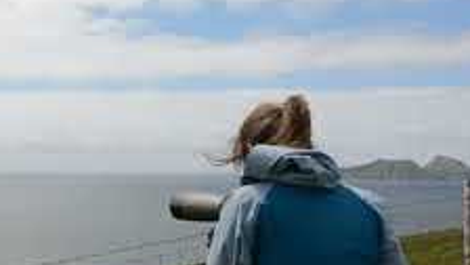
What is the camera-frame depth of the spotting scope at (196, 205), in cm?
330.9
